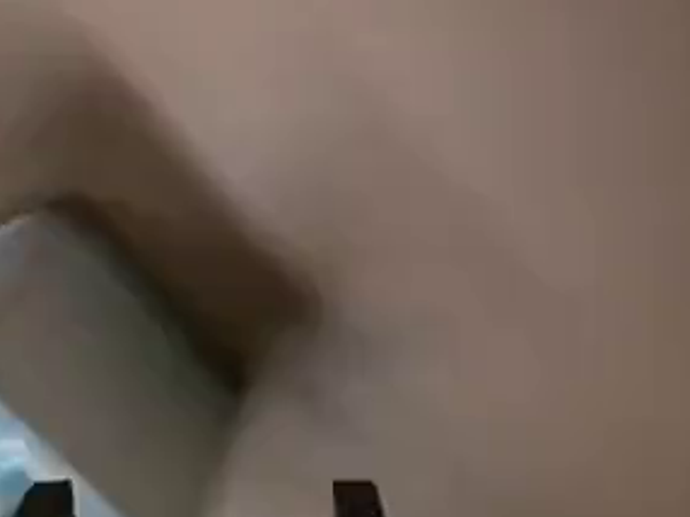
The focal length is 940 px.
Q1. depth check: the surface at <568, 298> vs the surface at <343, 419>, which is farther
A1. The surface at <343, 419>

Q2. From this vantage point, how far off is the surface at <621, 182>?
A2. ~39.3 cm

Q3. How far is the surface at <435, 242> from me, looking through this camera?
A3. ~42.5 cm

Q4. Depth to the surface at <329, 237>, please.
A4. ~43.4 cm

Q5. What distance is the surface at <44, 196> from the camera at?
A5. ~44.8 cm

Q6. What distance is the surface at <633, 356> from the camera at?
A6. ~44.4 cm

